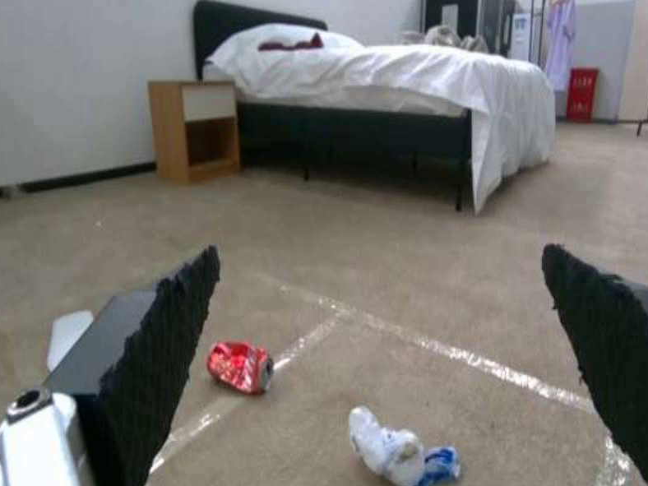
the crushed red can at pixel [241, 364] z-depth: 82.3cm
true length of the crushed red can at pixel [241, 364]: 14.2cm
